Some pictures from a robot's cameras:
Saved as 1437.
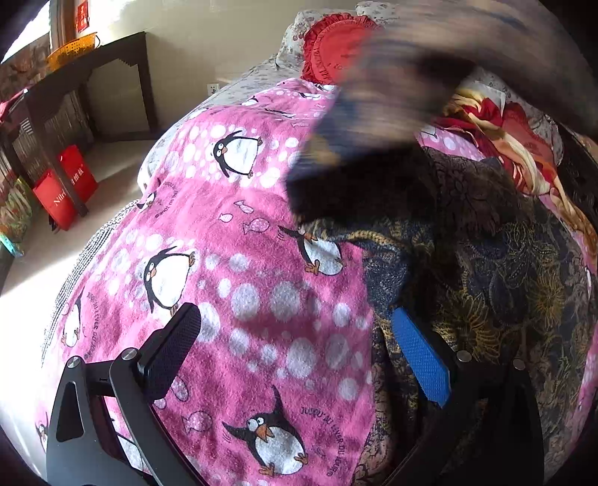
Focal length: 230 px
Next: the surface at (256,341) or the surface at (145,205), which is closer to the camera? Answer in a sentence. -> Weighing the surface at (256,341) against the surface at (145,205) for camera distance, the nearer is the surface at (256,341).
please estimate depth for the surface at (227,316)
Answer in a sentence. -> The camera sees the surface at (227,316) at a depth of 0.129 meters.
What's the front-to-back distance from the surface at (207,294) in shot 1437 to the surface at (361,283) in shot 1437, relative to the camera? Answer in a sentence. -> Subtracting the depth of the surface at (207,294) in shot 1437 from that of the surface at (361,283) in shot 1437 gives 0.025 meters.
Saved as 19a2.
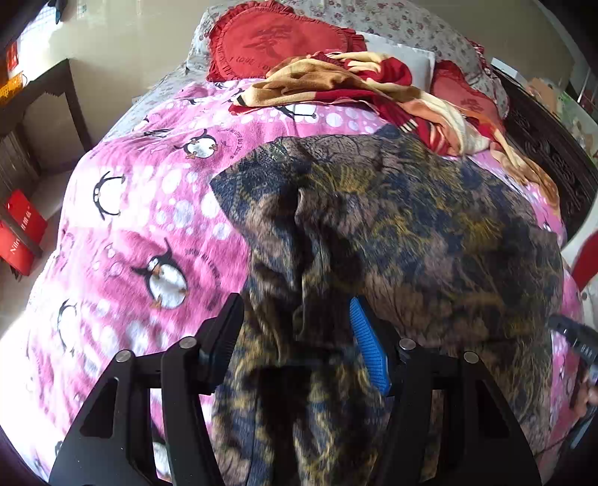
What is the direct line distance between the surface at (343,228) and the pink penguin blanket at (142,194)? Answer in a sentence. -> Going straight from the surface at (343,228) to the pink penguin blanket at (142,194) covers 0.180 meters.
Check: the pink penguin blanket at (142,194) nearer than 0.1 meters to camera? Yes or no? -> No.
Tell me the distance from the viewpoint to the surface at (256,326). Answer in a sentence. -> The camera depth at the surface at (256,326) is 0.126 meters.
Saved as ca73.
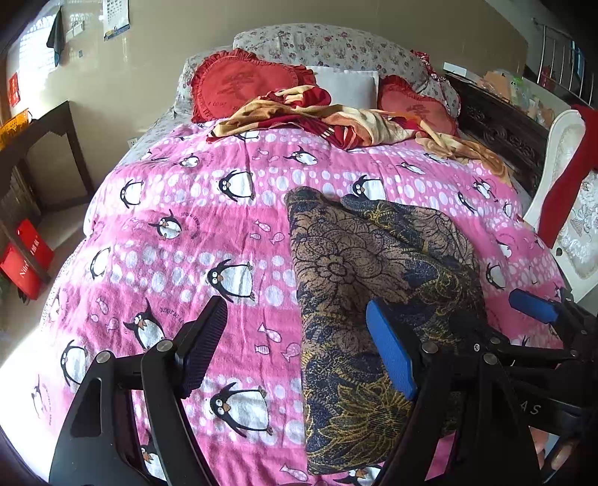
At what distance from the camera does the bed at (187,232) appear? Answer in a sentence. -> The bed at (187,232) lies at roughly 0.270 meters from the camera.
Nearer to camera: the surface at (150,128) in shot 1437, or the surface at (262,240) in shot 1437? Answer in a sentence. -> Comparing the surface at (150,128) in shot 1437 and the surface at (262,240) in shot 1437, the smaller distance from the camera belongs to the surface at (262,240) in shot 1437.
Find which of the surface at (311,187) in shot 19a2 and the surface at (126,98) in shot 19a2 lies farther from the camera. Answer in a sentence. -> Seen from the camera, of the surface at (311,187) in shot 19a2 and the surface at (126,98) in shot 19a2 the further one is the surface at (126,98) in shot 19a2.
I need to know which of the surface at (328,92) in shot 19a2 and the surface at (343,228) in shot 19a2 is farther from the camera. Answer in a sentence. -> From the camera's viewpoint, the farther of the surface at (328,92) in shot 19a2 and the surface at (343,228) in shot 19a2 is the surface at (328,92) in shot 19a2.
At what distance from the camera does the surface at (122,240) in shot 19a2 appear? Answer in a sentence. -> The distance from the camera to the surface at (122,240) in shot 19a2 is 0.162 meters.
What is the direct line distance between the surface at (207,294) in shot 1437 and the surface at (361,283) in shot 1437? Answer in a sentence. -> The vector from the surface at (207,294) in shot 1437 to the surface at (361,283) in shot 1437 has a length of 0.105 meters.
